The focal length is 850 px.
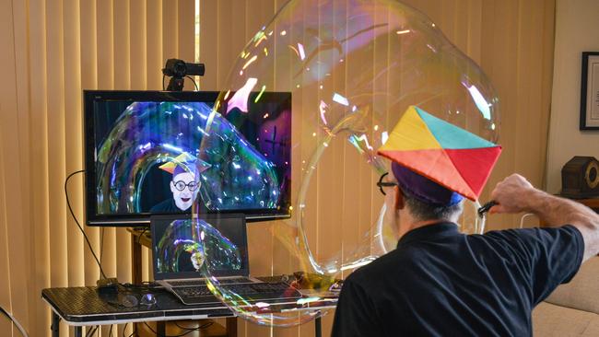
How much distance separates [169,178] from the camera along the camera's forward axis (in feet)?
8.91

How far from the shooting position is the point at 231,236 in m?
2.28

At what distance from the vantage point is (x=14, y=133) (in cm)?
303

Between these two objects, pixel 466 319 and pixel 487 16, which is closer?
pixel 466 319

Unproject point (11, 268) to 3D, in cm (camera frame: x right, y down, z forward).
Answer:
(-103, 36, 307)

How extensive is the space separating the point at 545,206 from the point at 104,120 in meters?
1.48

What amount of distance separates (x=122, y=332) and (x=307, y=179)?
5.47ft

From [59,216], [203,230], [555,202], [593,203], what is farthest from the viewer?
[593,203]

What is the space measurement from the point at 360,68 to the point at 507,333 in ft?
2.32

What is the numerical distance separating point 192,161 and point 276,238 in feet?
2.71

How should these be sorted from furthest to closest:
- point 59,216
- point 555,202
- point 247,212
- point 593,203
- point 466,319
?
1. point 593,203
2. point 59,216
3. point 247,212
4. point 555,202
5. point 466,319

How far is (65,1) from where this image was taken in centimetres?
310

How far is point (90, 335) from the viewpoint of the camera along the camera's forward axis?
10.2 feet

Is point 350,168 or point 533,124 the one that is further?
point 533,124

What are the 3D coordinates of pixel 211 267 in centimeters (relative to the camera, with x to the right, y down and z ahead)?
(-22, 25, 214)

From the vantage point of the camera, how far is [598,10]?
4207mm

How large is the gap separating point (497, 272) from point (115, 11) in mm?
2200

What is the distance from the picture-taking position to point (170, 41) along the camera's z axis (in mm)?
3318

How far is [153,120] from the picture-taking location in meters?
2.68

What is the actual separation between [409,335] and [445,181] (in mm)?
247

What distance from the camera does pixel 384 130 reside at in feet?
6.06

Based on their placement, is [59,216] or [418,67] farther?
[59,216]

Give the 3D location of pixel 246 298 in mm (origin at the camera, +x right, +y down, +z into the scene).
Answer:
(-130, 319, 2090)
